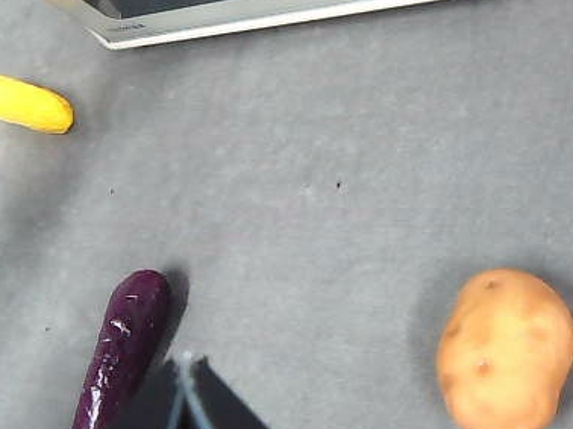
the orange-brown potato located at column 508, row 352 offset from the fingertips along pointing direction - 18.7 centimeters
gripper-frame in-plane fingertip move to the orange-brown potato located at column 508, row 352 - right: 16.1 centimeters, down: 10.5 centimeters
